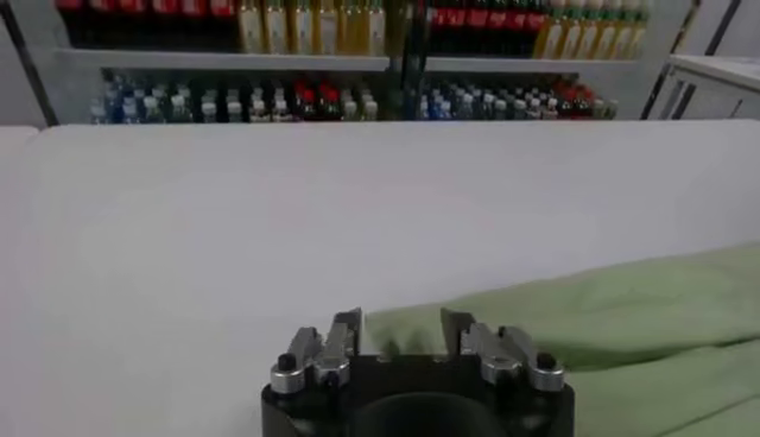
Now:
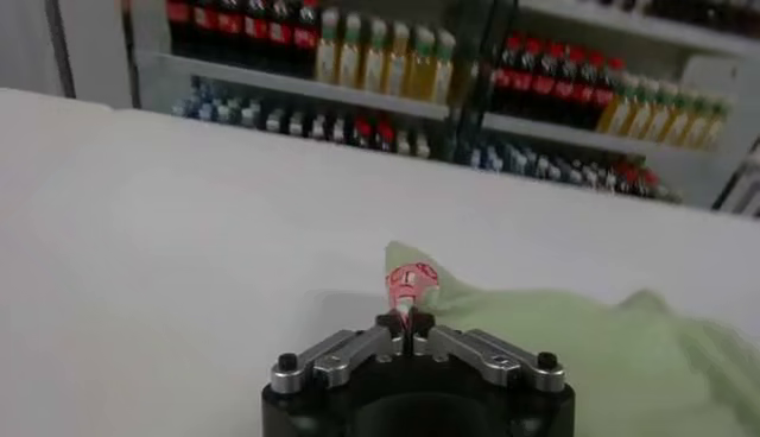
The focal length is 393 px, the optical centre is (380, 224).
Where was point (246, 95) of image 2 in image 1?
[170, 80]
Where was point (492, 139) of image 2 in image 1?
[435, 81]
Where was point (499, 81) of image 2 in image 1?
[434, 20]
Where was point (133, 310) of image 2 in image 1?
[167, 353]
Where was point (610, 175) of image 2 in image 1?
[551, 97]
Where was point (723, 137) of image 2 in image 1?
[646, 42]
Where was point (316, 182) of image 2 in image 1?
[295, 170]
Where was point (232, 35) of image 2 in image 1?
[137, 14]
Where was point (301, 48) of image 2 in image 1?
[220, 17]
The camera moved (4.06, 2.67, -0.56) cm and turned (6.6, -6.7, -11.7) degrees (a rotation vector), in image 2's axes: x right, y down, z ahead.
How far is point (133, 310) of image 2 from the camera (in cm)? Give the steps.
Match in image 1: (167, 353)
Lens distortion: small
Corrected for the turn = (167, 353) rotated by (-6.6, 6.7, 11.7) degrees = (191, 354)
Disparity in x = 191 - 133 = 58 px
Pixels from centre = 191 - 380 = -189 px
Depth = (focal length * move right - pixels from centre * move ahead) / disparity = (393 * 4.06 - (-189) * (-0.56)) / 58 = (1595.58 - 105.84) / 58 = 1489.74 / 58 = 25.7 cm
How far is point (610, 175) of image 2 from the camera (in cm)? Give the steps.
Match in image 1: (551, 97)
Lens distortion: small
Corrected for the turn = (551, 97) rotated by (-6.6, 6.7, 11.7) degrees = (622, 182)
Disparity in x = 622 - 610 = 12 px
Pixels from centre = 622 - 380 = 242 px
Depth = (focal length * move right - pixels from centre * move ahead) / disparity = (393 * 4.06 - 242 * (-0.56)) / 12 = (1595.58 - (-135.52)) / 12 = 1731.1 / 12 = 144.3 cm
